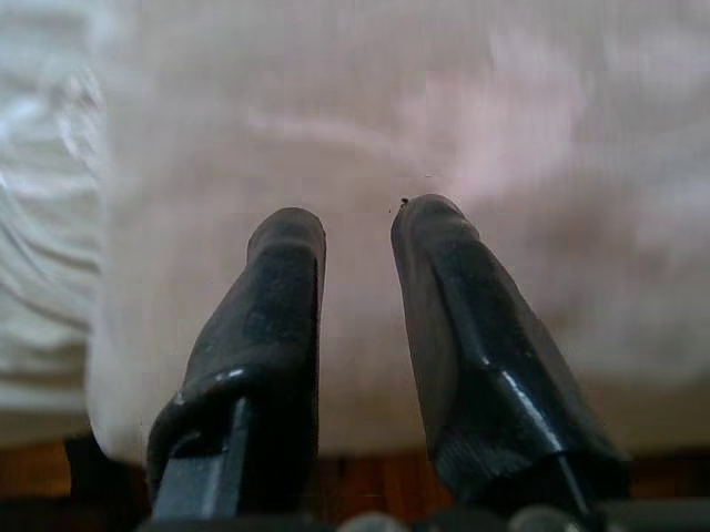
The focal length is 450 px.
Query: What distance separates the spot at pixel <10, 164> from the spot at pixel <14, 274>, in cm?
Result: approx 6.1 cm
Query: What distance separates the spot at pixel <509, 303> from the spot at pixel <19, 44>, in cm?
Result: approx 31.3 cm
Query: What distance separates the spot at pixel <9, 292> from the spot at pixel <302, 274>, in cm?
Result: approx 25.3 cm
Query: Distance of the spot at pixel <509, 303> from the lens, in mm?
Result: Its depth is about 61 mm.
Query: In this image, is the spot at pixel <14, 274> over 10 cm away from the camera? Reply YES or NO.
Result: YES
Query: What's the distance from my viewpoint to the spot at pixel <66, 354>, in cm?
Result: That's 23.9 cm.
